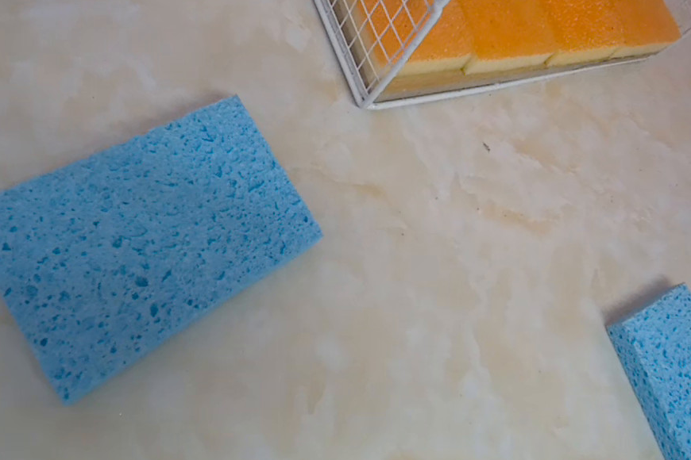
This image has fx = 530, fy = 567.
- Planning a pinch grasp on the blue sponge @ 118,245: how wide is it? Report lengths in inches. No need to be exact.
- 3 inches.
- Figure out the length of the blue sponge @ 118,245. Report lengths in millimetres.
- 117 millimetres.
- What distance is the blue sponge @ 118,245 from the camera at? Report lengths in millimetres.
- 209 millimetres.
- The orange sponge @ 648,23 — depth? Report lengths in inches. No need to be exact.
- 16 inches.
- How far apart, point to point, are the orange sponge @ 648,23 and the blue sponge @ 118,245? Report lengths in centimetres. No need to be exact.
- 40 centimetres.
